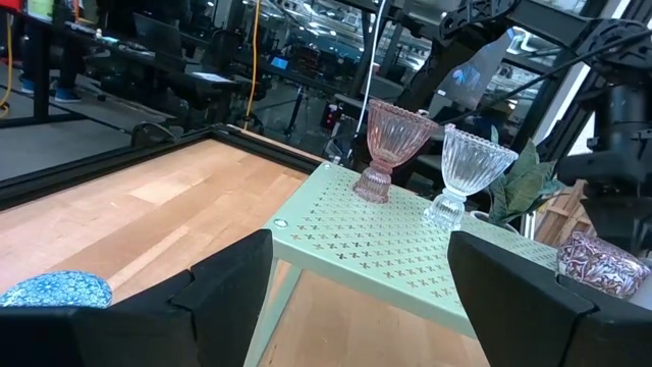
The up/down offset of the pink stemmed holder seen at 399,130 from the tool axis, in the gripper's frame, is 2 mm up.
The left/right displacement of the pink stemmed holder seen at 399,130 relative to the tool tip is 52 mm to the right.
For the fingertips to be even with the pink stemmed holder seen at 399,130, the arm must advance 195 mm.
